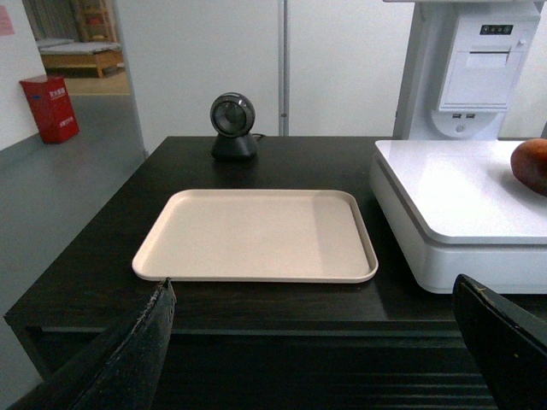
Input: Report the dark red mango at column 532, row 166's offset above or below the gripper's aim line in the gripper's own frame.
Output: Down by 8.9 centimeters.
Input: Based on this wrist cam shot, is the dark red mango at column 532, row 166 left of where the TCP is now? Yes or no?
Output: no
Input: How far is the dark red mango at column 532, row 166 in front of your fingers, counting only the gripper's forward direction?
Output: Approximately 29.7 centimeters.
